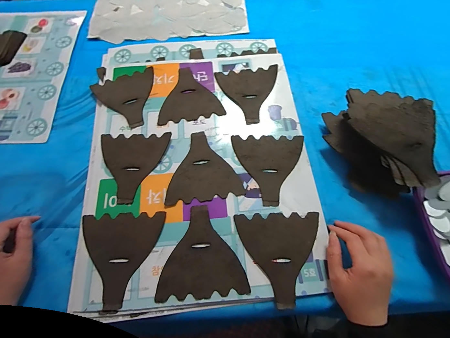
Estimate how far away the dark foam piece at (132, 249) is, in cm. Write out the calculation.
Endpoints: (120, 213), (120, 308)
Physical size ≈ 14.3 cm
Size in pixels = 308 - 213 = 95 px
Focal length ≈ 220 px
Distance from the camera = focal length · physical size / size in pixels = 220 · 14.3 / 95 = 33.1 cm
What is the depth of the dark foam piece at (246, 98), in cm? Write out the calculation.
Endpoints: (214, 76), (277, 76)
Physical size ≈ 12.7 cm
Size in pixels = 277 - 214 = 63 px
Distance from the camera = focal length · physical size / size in pixels = 220 · 12.7 / 63 = 44.3 cm
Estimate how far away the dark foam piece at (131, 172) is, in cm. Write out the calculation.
Endpoints: (130, 136), (130, 203)
Physical size ≈ 12.0 cm
Size in pixels = 203 - 136 = 67 px
Distance from the camera = focal length · physical size / size in pixels = 220 · 12.0 / 67 = 39.4 cm
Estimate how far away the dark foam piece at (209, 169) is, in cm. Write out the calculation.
Endpoints: (167, 189), (245, 190)
Physical size ≈ 14.0 cm
Size in pixels = √((245 - 167)² + (190 - 189)²) = 78 px
Distance from the camera = focal length · physical size / size in pixels = 220 · 14.0 / 78 = 39.5 cm
